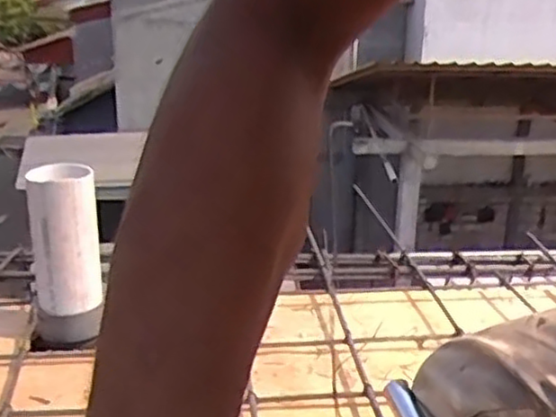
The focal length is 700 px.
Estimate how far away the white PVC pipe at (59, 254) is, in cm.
86.0
